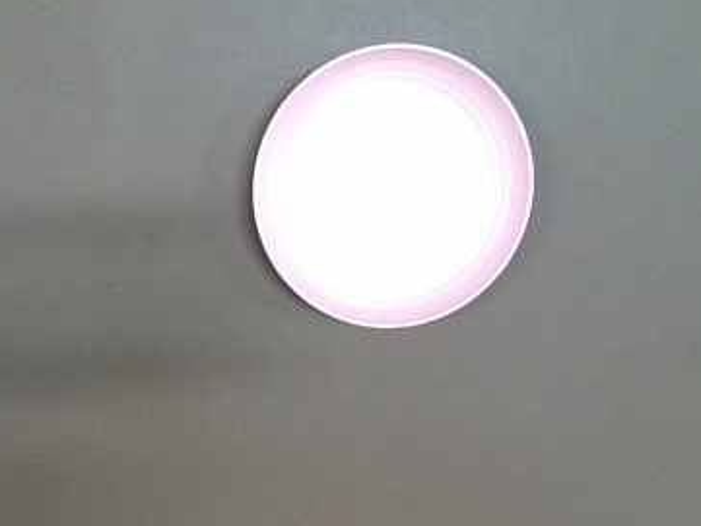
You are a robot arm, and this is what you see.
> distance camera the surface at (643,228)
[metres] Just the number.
0.593
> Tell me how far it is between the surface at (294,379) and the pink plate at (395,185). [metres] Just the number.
0.167
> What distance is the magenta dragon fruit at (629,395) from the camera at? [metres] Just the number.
not visible
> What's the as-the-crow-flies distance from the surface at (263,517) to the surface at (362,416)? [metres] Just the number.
0.119
